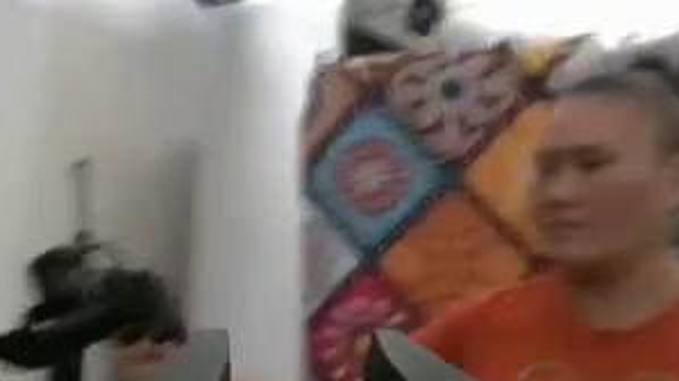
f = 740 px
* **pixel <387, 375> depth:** 0.10 m
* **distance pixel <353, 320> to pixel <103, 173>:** 1.80 m
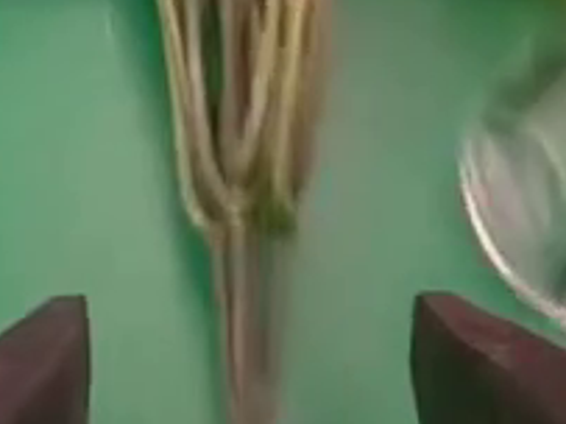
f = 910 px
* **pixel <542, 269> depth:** 0.16 m
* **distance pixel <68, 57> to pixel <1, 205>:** 0.03 m
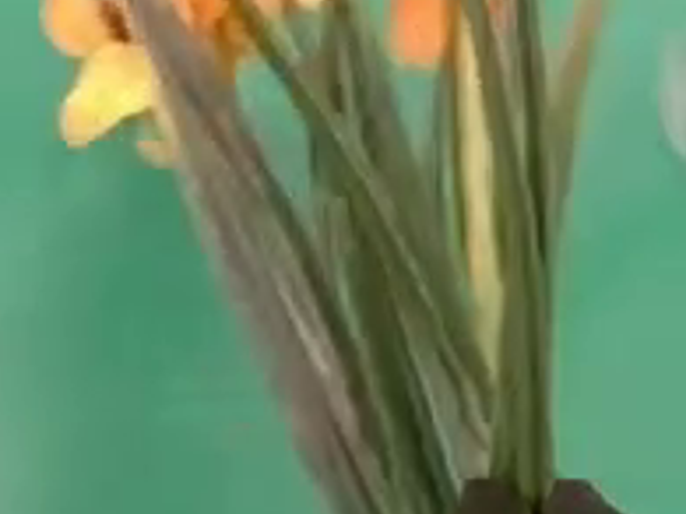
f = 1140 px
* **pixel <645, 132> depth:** 0.29 m
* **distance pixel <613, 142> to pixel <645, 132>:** 0.01 m
